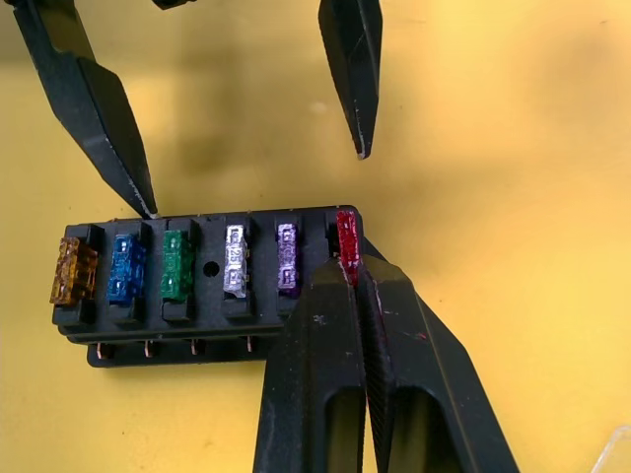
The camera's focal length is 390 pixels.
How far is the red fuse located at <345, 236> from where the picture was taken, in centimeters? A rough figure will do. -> Approx. 11 cm
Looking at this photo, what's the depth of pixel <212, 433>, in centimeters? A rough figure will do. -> Approx. 12 cm
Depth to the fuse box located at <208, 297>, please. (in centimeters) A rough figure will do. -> Approx. 11 cm
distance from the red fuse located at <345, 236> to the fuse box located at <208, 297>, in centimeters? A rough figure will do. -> Approx. 4 cm
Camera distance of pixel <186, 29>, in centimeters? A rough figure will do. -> Approx. 17 cm
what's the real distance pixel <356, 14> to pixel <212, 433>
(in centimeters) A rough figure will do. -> Approx. 14 cm
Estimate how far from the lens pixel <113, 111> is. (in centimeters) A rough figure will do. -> Approx. 12 cm
